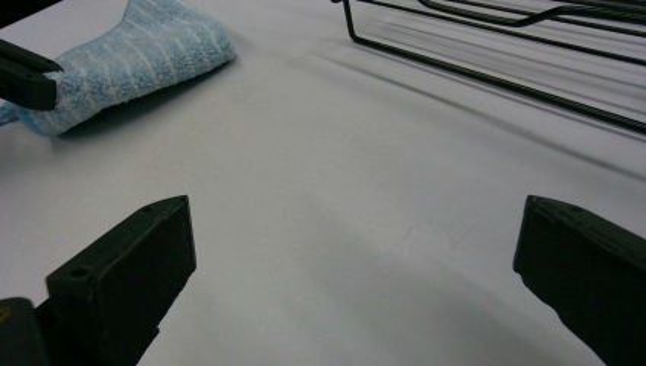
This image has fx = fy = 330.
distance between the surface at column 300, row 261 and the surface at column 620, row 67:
196 mm.
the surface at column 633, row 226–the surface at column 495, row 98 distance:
87 mm.
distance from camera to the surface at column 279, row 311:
134 mm.
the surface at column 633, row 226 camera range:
125 mm.
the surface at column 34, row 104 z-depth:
199 mm.
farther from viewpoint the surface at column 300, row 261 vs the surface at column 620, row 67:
The surface at column 620, row 67.
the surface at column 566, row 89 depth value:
175 mm.
